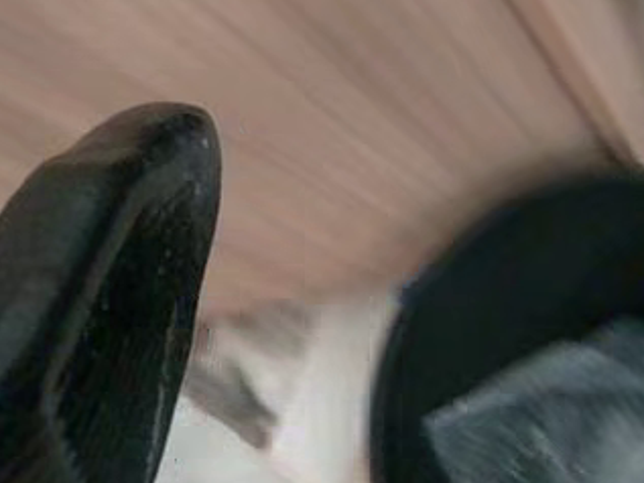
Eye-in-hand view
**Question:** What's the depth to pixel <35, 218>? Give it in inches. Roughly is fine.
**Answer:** Roughly 3 in

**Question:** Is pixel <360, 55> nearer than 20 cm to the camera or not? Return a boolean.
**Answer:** False

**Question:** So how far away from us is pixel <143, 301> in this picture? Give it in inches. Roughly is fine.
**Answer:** Roughly 3 in

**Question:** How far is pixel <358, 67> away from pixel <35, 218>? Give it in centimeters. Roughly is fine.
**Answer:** Roughly 37 cm

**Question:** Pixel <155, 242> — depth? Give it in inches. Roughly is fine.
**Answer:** Roughly 3 in

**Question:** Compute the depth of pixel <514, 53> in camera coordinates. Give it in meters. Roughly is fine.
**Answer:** Roughly 0.41 m

